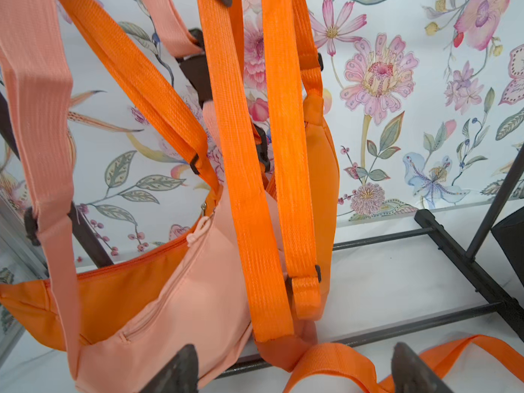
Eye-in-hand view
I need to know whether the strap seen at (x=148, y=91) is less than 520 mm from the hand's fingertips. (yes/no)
Yes
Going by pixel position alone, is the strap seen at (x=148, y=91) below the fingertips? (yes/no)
No
